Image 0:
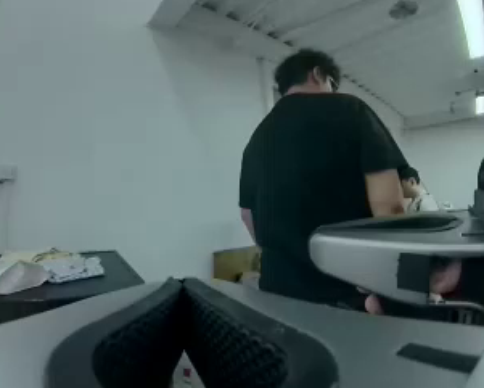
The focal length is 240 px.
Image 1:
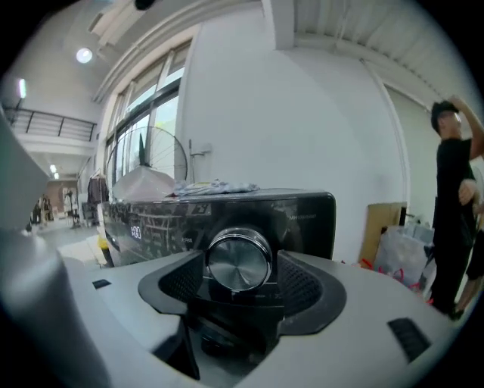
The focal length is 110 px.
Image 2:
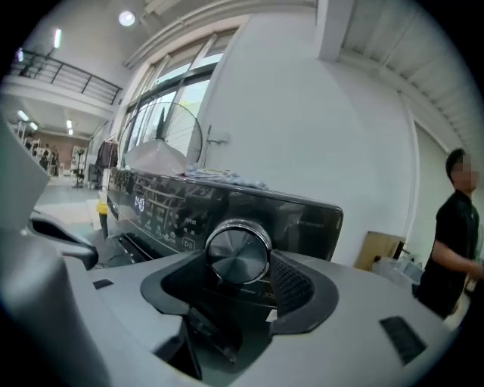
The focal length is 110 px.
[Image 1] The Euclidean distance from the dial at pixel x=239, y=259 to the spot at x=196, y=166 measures ninety-nine centimetres.
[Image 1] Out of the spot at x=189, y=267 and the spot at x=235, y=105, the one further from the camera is the spot at x=235, y=105.
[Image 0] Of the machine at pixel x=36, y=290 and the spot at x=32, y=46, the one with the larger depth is the spot at x=32, y=46.
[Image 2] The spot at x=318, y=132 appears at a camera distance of seventy-one centimetres.
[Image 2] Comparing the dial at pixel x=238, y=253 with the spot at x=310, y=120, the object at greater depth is the spot at x=310, y=120.
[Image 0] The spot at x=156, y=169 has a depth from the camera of one hundred forty-nine centimetres.
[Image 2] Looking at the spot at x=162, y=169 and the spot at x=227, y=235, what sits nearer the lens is the spot at x=227, y=235.
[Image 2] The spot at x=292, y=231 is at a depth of ten centimetres.
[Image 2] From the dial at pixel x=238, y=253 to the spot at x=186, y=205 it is eight centimetres.
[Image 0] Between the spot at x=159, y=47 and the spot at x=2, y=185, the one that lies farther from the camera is the spot at x=159, y=47.
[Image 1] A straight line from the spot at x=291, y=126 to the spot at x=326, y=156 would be thirty-six centimetres long.
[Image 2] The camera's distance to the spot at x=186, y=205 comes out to thirteen centimetres.
